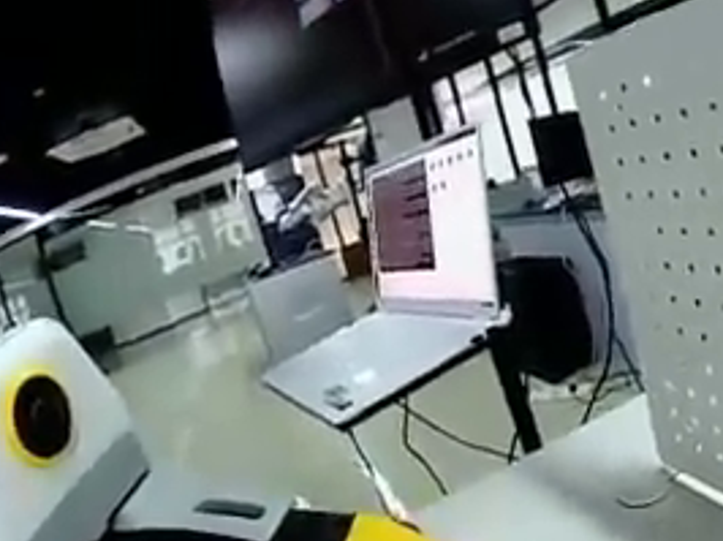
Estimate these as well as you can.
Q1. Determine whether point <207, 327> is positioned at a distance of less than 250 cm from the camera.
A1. Nope.

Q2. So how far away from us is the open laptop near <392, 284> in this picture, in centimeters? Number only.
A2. 93

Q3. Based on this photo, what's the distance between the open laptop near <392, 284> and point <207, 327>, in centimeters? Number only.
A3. 504

